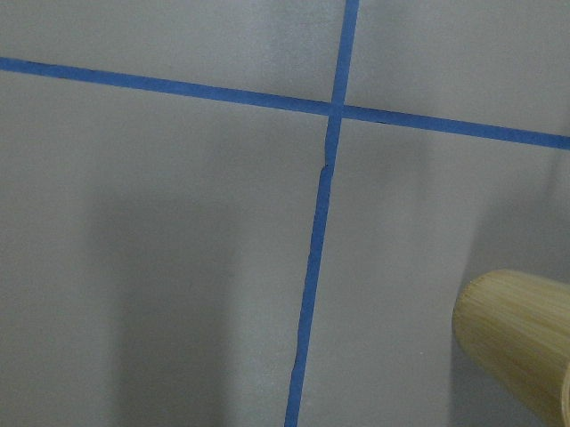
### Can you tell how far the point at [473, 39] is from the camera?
31.8 cm.

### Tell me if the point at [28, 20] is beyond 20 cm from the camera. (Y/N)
Y.

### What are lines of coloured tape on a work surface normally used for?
Marking out areas or positions

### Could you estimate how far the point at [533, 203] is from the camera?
32.4 cm.

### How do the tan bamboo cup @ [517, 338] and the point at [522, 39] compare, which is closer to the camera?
The tan bamboo cup @ [517, 338].

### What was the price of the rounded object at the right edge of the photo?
The price cannot be determined from the photo.

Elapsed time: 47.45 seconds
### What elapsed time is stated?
47.45 seconds

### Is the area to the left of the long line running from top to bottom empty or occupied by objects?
Empty of objects

